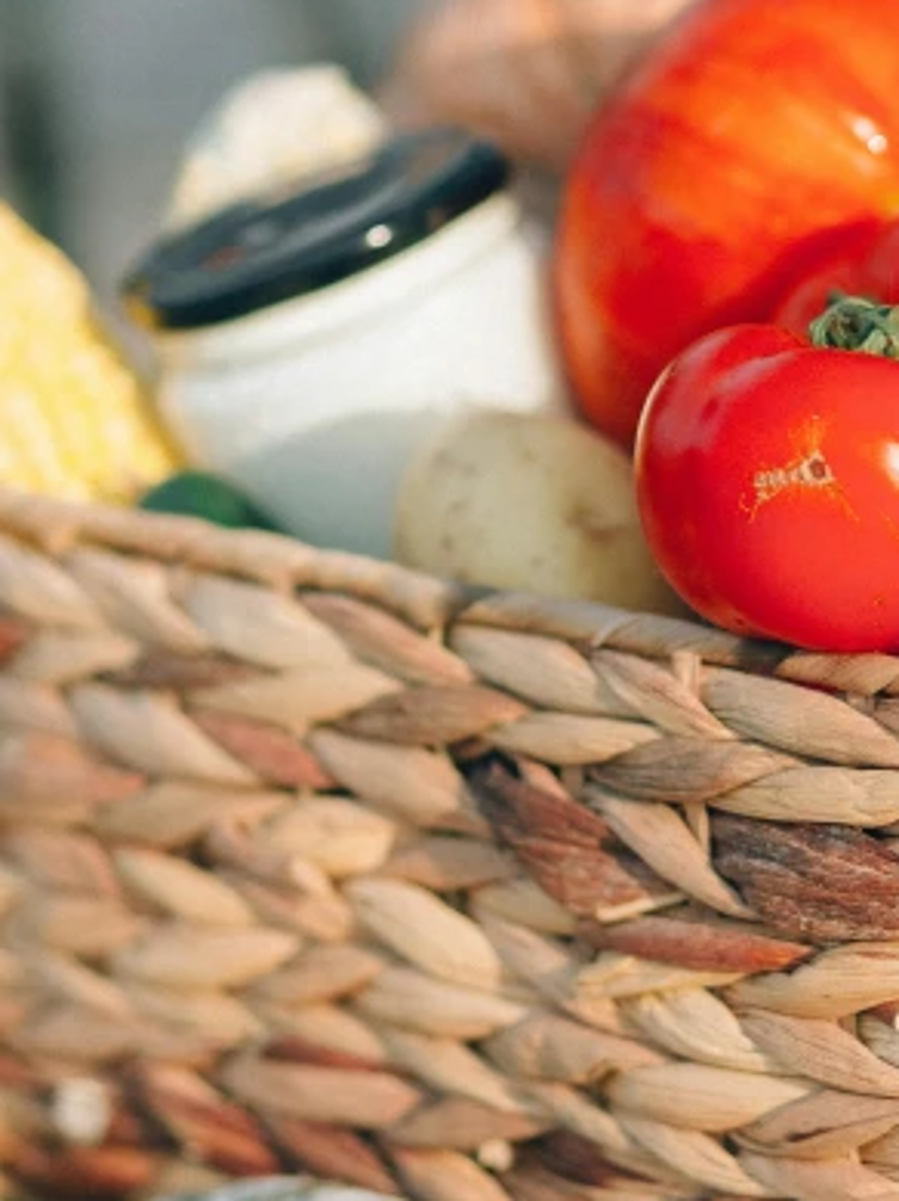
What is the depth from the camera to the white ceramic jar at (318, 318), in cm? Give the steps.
Opposite edges: (158, 404), (543, 243)
True span across the view ≈ 7.4 cm
Span in the image = √((543 - 158)² + (404 - 243)²) = 417 px
Focal length ≈ 5980 px
Depth = focal length · true span / span in the image = 5980 · 7.4 / 417 = 106.1 cm
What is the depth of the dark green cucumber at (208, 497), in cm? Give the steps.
Opposite edges: (141, 497), (277, 525)
True span across the view ≈ 2.4 cm
Span in the image = √((277 - 141)² + (525 - 497)²) = 139 px
Depth = focal length · true span / span in the image = 5980 · 2.4 / 139 = 103.3 cm
